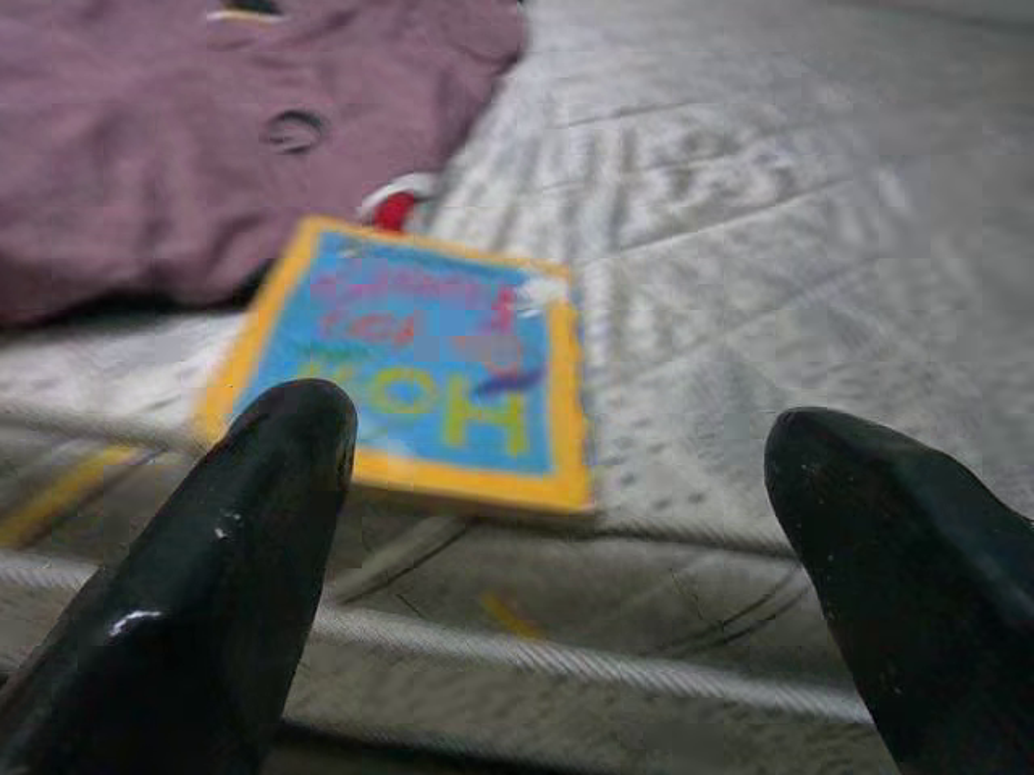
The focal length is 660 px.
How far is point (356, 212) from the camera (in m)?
0.403
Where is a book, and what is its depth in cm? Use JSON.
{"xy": [449, 339], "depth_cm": 33.2}
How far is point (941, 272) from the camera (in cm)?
47.8
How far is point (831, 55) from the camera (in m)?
0.934
